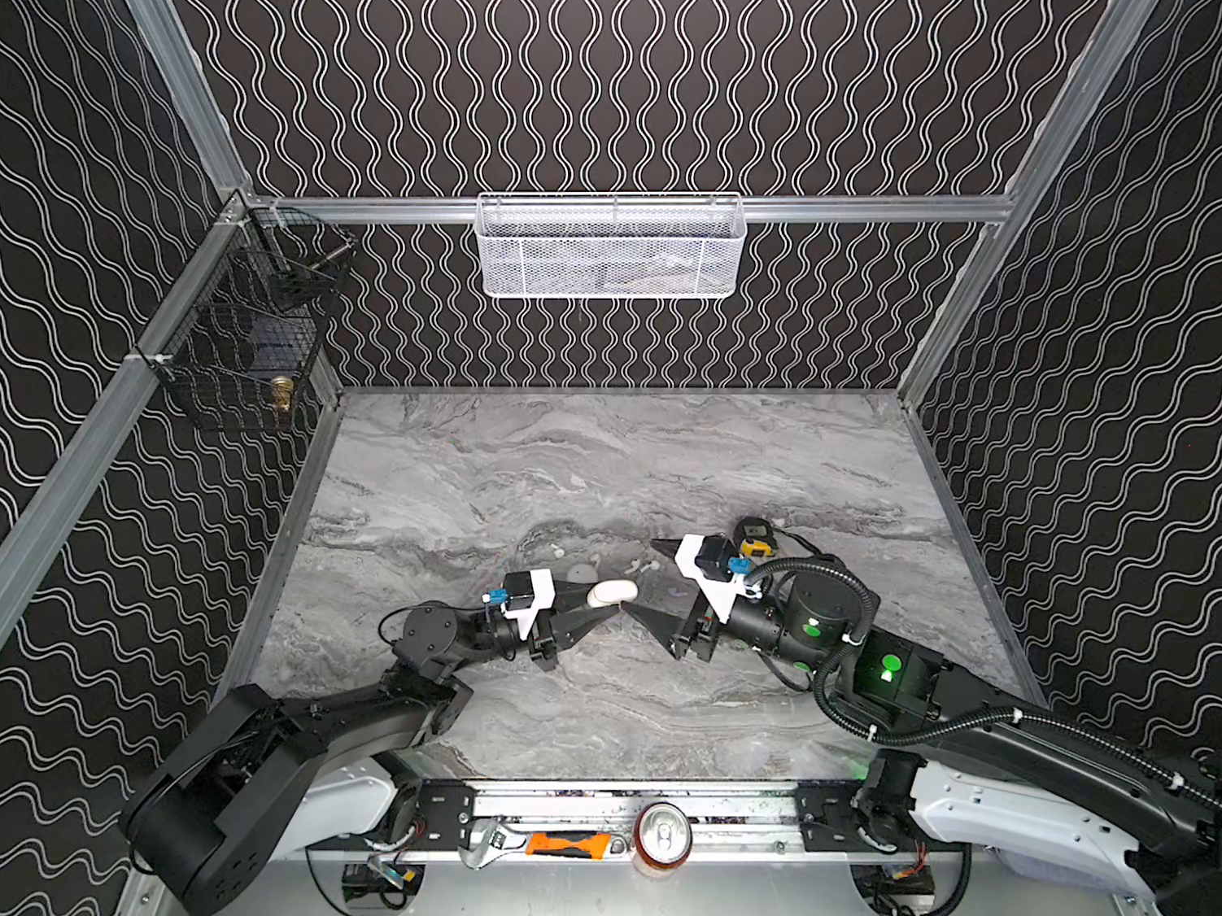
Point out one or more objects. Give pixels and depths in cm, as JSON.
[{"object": "yellow black tape measure", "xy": [756, 537], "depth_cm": 99.7}, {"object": "brass object in basket", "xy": [280, 385], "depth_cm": 83.9}]
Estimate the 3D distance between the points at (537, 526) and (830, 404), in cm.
63.7
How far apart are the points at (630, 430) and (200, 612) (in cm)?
75.3
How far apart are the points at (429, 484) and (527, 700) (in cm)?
42.4
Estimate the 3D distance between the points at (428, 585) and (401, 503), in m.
0.172
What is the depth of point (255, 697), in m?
0.475
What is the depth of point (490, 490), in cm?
108.5
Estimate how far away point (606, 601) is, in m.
0.664
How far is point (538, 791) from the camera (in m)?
0.789
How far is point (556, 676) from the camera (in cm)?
87.7
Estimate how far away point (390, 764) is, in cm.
67.3
